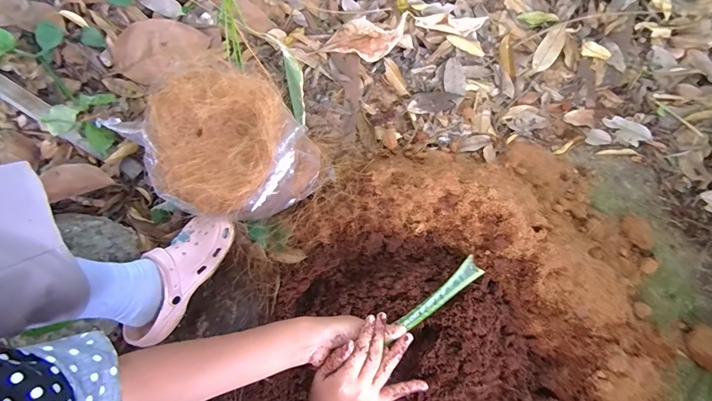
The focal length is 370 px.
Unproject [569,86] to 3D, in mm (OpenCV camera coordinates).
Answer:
(463, -247, 799)

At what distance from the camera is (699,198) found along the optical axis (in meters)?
0.700

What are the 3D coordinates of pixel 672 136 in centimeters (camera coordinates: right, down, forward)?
(63.9, -12.8, 74.4)

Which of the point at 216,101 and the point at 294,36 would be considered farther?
the point at 294,36

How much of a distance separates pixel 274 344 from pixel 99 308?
30.6cm

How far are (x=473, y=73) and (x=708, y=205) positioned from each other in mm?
512

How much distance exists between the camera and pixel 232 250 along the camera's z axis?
705mm

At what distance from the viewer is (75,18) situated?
79.1 centimetres

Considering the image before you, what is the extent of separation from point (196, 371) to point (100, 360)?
0.095 metres

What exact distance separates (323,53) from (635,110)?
67.5 centimetres

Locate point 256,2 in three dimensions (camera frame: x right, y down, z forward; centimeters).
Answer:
(-22.6, -45.2, 84.1)

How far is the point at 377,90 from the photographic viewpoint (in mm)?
810

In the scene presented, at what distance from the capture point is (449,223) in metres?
0.654

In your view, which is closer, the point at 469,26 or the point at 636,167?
the point at 636,167

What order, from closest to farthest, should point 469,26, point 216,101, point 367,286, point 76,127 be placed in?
point 216,101 → point 367,286 → point 76,127 → point 469,26

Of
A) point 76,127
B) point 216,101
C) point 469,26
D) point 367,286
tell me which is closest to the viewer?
point 216,101

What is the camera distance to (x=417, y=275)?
2.056 feet

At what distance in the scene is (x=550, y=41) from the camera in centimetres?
81.1

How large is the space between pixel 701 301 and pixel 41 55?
1.379 m

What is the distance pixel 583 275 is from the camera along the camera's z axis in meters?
0.577

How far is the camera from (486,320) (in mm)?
591

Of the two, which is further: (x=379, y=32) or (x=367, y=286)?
(x=379, y=32)

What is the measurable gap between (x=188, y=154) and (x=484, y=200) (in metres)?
0.485
